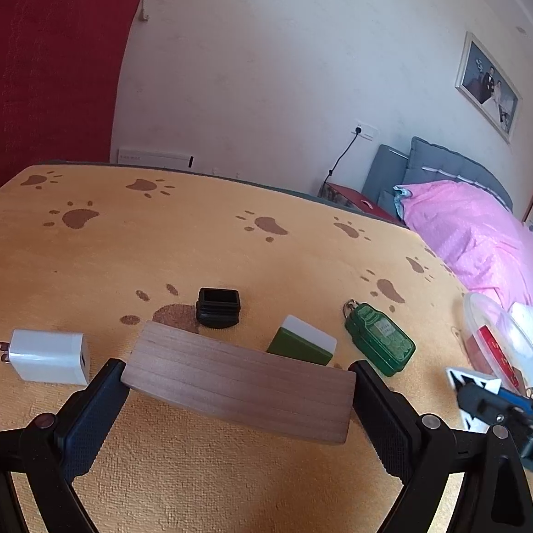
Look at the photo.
Q: Pushing the white charger over toward the black cap at <218, 307>: right or left, camera view?
A: Right.
Q: To tow the white charger farther from the green-and-white tile at <303, 347>, which way should the robot drag it, left or right?
A: Left.
Q: In a camera coordinate system whose z axis points into the scene, would the black cap at <218, 307> sit at a lower z than the white charger?
A: No.
Q: If this photo were converted to a disparity image with closer points shown lighter, which would be lighter, the white charger or the black cap at <218, 307>?
A: The white charger.
